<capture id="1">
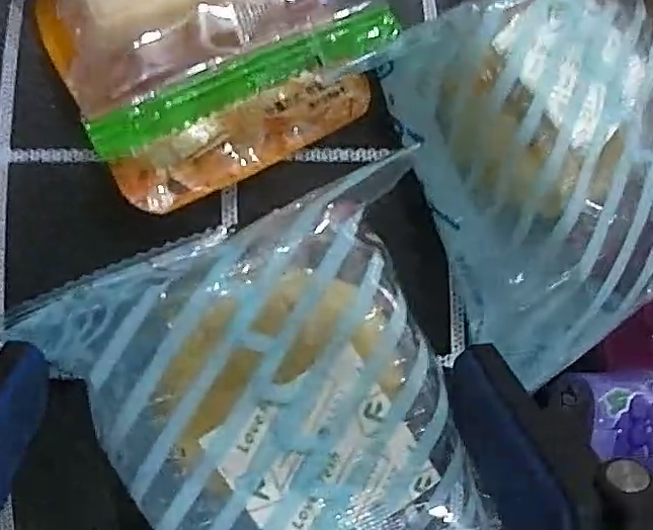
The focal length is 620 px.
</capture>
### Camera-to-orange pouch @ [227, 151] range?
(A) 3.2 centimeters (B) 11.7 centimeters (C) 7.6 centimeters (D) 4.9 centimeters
B

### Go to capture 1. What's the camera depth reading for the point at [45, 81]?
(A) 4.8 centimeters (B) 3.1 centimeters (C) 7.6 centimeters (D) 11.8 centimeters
D

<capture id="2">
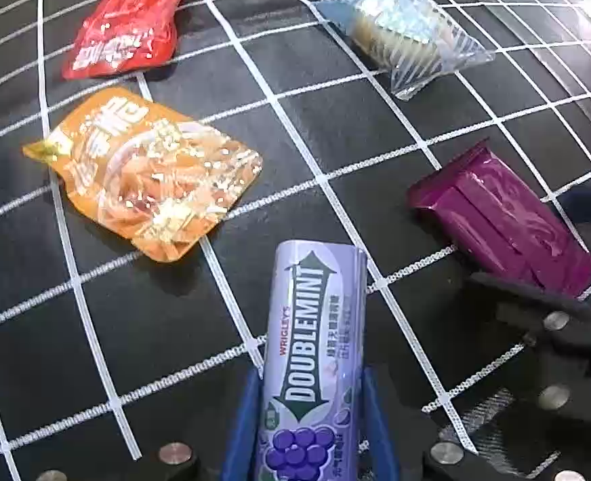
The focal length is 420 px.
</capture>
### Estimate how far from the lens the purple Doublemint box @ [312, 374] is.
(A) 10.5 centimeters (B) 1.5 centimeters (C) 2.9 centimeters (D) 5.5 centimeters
A

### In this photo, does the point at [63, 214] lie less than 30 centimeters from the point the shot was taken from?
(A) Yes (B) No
A

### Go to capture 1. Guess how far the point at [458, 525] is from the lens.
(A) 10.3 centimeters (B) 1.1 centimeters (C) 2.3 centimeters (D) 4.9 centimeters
A

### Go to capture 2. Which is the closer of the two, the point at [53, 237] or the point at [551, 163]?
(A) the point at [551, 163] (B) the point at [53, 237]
B

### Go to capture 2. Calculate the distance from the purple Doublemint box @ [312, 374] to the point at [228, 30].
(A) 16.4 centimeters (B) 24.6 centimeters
A

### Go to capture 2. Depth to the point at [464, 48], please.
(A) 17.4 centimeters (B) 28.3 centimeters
A

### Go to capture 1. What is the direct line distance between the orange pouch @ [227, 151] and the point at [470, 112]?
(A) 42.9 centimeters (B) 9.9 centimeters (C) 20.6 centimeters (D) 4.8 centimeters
D

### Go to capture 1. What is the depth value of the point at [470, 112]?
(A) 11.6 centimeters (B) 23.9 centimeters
A

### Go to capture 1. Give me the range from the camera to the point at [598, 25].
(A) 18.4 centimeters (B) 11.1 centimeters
B

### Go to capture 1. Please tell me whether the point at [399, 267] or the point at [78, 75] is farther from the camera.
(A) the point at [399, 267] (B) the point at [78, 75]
A

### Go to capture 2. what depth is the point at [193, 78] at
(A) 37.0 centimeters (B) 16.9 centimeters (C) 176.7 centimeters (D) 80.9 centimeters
B

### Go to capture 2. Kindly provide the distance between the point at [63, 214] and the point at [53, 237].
0.9 centimeters.

